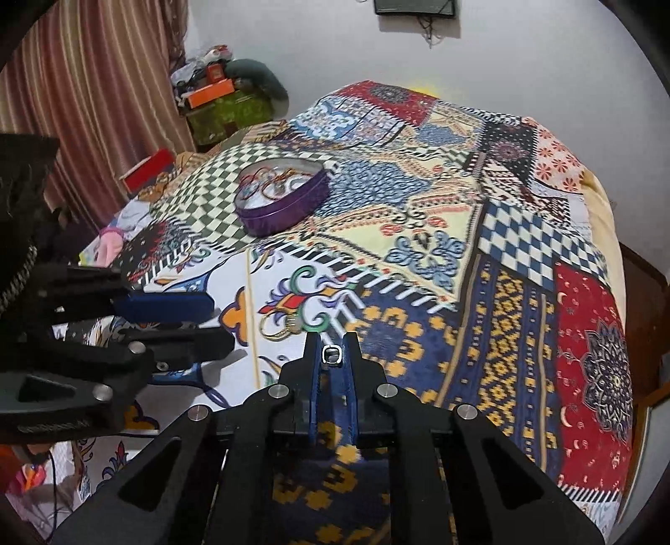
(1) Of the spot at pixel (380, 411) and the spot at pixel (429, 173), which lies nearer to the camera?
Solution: The spot at pixel (380, 411) sits closer.
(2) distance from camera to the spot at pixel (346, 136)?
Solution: It's about 0.466 m away.
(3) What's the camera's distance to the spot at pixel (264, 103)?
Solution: 1.430 m.
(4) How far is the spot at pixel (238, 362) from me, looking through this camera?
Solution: The spot at pixel (238, 362) sits about 0.123 m away.
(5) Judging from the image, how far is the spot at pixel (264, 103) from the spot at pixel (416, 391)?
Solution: Roughly 1.861 m.
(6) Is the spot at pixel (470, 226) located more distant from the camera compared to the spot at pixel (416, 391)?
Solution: yep
